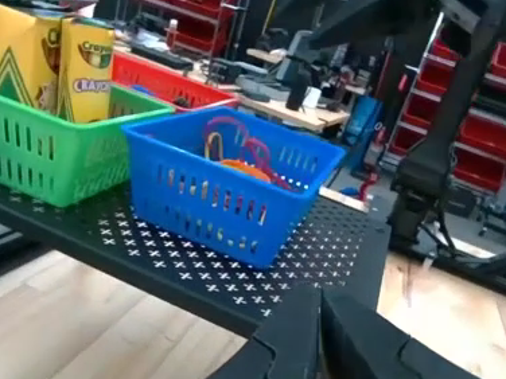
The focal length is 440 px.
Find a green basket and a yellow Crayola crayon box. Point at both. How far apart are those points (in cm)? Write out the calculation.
Green basket: at (57, 159), depth ≈ 23.3 cm
Yellow Crayola crayon box: at (86, 34), depth ≈ 25.0 cm
Difference across the image ≈ 7.6 cm
Depth difference = 25.0 - 23.3 = 1.7 cm
Total distance = sqrt(difference across the image^2 + depth difference^2) = sqrt(7.6^2 + 1.7^2) = 7.8 cm
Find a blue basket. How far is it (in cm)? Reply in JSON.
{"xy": [233, 213], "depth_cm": 24.3}
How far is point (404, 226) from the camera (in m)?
0.699
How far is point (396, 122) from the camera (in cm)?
395.7
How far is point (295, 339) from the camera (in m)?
0.074
